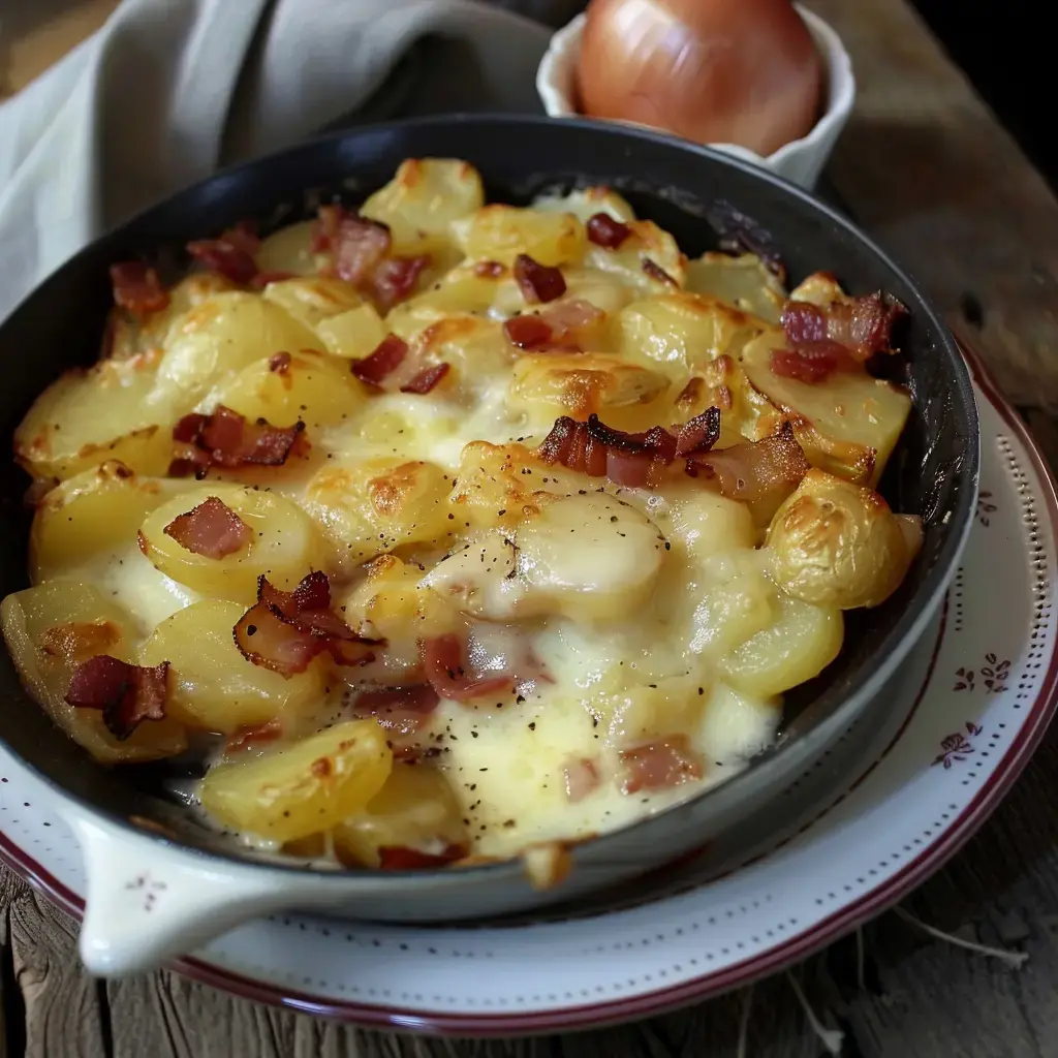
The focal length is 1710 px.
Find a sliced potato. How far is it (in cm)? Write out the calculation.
Pixel: (301, 782)
Edges: (210, 811), (392, 754)
Size in pixels = sqrt((392 - 210)^2 + (811 - 754)^2) = 191 px
Real size ≈ 4.6 cm
Distance = focal length * real size / size in pixels = 1710 * 4.6 / 191 = 41.2 cm
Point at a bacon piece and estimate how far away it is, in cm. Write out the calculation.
Pixel: (299, 628)
Edges: (239, 620), (385, 642)
Size in pixels = sqrt((385 - 239)^2 + (642 - 620)^2) = 148 px
Real size ≈ 3.8 cm
Distance = focal length * real size / size in pixels = 1710 * 3.8 / 148 = 43.9 cm
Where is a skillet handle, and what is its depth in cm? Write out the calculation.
Pixel: (159, 899)
Edges: (87, 895), (288, 906)
Size in pixels = sqrt((288 - 87)^2 + (906 - 895)^2) = 201 px
Real size ≈ 4.5 cm
Distance = focal length * real size / size in pixels = 1710 * 4.5 / 201 = 38.3 cm
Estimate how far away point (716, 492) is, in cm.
46.1
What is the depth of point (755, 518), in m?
0.466
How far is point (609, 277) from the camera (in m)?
0.548
